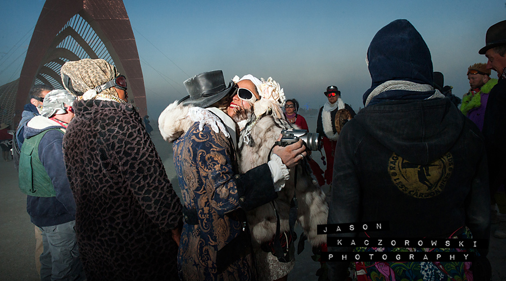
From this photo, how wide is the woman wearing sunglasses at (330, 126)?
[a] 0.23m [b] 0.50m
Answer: b
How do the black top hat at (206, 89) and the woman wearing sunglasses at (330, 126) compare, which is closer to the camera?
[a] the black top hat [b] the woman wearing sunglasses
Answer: a
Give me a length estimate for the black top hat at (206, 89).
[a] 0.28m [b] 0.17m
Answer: a
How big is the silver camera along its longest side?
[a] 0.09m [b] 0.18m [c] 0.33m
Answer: b
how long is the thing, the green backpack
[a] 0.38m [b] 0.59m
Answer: a
